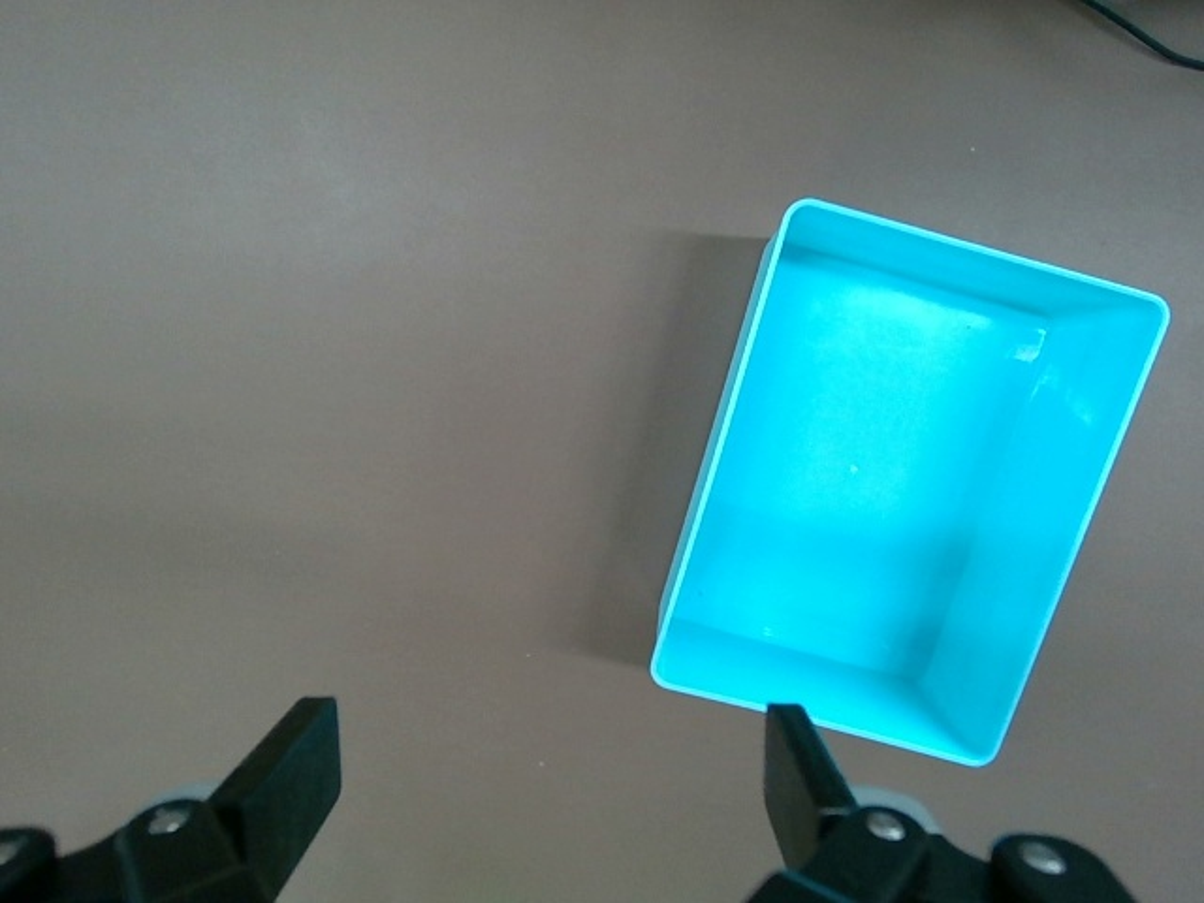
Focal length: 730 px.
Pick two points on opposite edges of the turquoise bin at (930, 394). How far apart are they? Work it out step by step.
Real size ≈ 23.7 cm
Edge pixels: (711, 432), (1081, 541)
Size in the image = √((1081 − 711)² + (541 − 432)²) = 386 px
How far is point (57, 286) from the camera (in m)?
0.54
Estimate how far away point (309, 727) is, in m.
0.14
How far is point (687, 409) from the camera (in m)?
0.55
